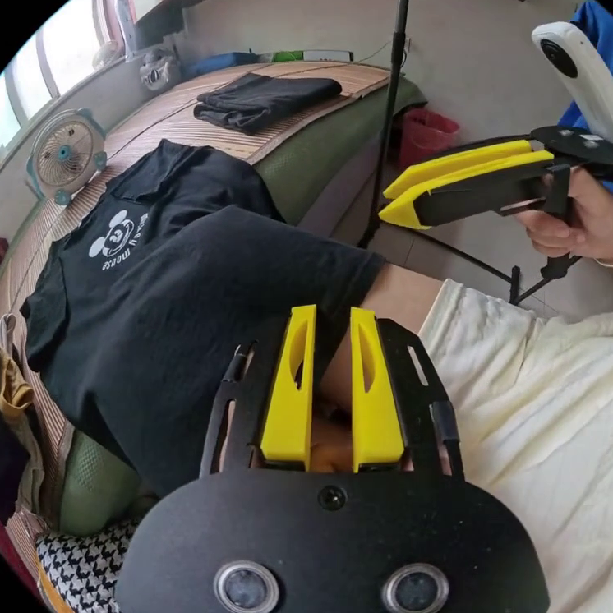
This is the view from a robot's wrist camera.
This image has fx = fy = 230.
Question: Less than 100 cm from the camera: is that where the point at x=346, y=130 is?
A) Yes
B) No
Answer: A)

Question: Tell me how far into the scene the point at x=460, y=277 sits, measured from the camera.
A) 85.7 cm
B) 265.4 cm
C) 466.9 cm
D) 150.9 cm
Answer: A)

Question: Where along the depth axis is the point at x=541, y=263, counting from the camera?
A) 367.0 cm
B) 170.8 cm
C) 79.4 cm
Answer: C)

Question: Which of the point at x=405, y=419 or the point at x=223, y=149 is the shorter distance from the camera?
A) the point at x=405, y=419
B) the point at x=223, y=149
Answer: A)

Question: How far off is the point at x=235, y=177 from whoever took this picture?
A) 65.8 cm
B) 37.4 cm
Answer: B)

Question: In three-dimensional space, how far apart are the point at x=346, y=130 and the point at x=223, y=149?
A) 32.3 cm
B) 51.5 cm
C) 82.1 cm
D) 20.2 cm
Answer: A)

